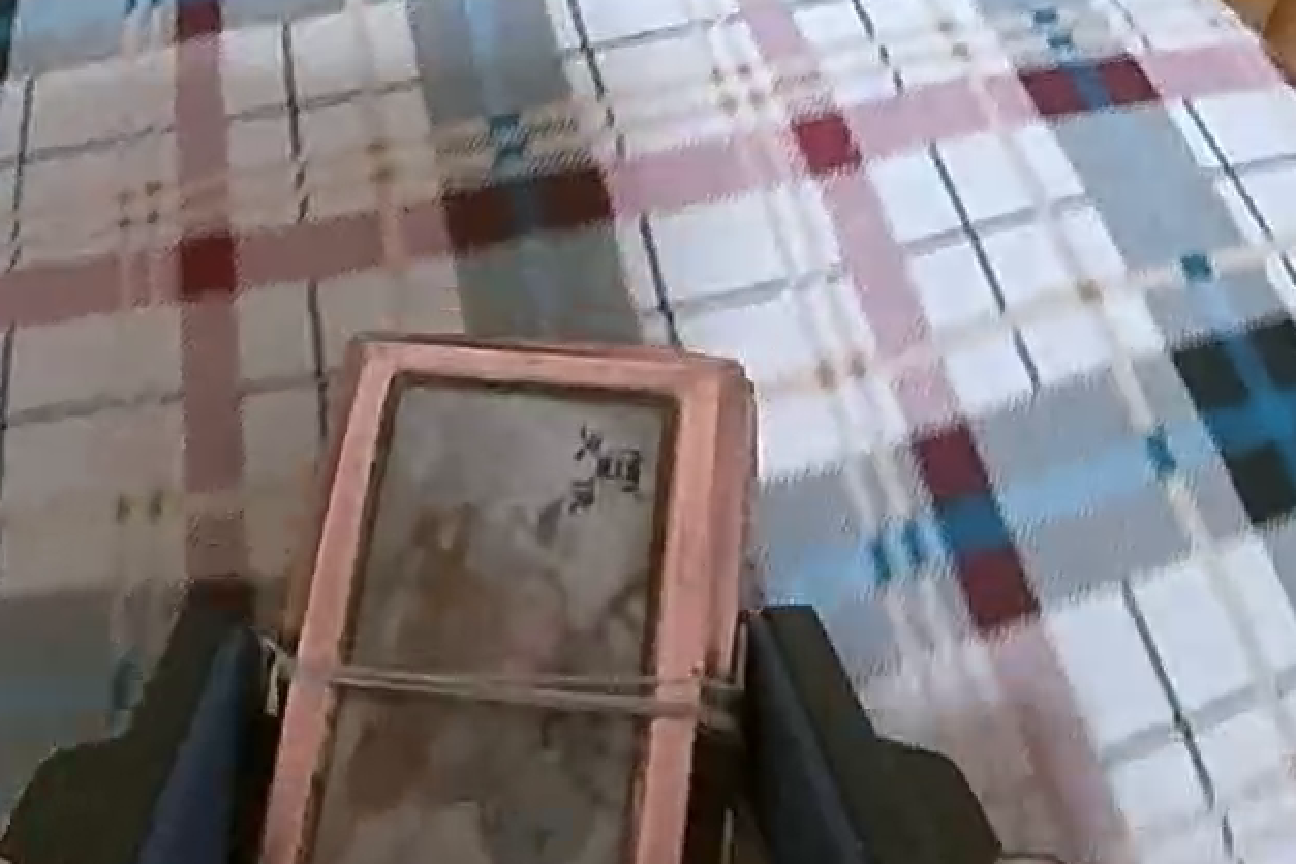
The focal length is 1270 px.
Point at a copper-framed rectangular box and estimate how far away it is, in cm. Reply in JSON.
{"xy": [490, 480], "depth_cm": 12.2}
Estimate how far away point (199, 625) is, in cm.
11.4
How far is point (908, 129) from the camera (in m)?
0.160
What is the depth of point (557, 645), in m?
0.112
